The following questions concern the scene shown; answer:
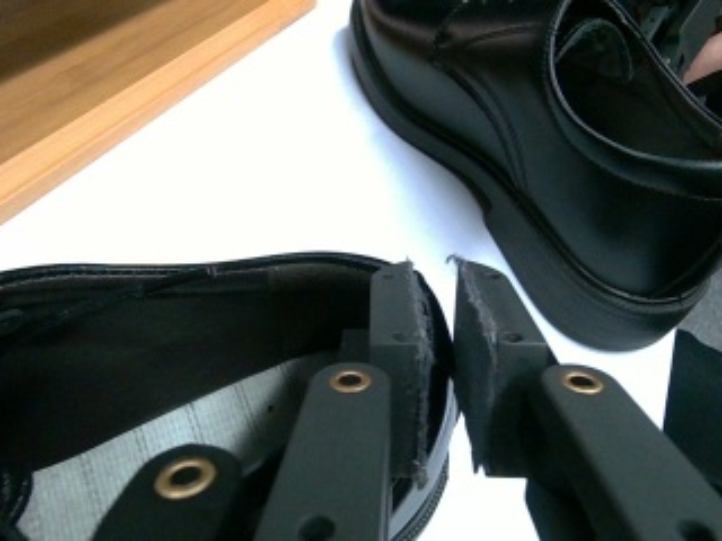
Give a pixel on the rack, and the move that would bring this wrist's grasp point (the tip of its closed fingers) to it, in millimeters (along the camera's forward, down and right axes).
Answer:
[53,102], offset (160, -98, -182)

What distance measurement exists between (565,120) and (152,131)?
212 millimetres

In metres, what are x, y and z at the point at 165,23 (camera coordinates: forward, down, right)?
(0.328, -0.162, -0.127)

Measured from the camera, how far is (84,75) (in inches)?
11.32

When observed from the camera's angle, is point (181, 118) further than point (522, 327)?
Yes

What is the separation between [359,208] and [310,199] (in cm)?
2.6

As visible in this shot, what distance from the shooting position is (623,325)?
20.7cm

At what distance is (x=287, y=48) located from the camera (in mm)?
331

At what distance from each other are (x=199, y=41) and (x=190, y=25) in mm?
18

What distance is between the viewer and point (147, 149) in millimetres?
265

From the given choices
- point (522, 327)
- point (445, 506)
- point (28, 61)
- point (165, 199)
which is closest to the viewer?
point (522, 327)

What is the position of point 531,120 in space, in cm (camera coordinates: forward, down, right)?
(20.4, -6.4, 7.3)

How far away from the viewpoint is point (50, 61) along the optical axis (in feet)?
0.953

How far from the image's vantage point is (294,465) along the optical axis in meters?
0.057

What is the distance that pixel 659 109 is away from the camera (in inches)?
7.58

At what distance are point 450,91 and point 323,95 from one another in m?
0.093

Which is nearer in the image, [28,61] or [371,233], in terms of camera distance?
[371,233]

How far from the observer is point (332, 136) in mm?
288
